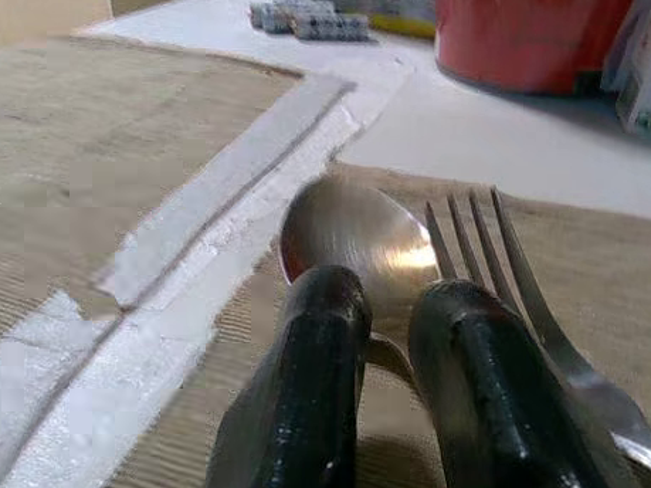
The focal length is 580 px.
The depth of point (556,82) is 0.27 m.
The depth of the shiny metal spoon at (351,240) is 0.16 m.
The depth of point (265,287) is 0.14 m.
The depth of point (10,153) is 0.20 m.
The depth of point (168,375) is 0.12 m.
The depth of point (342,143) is 0.22 m.
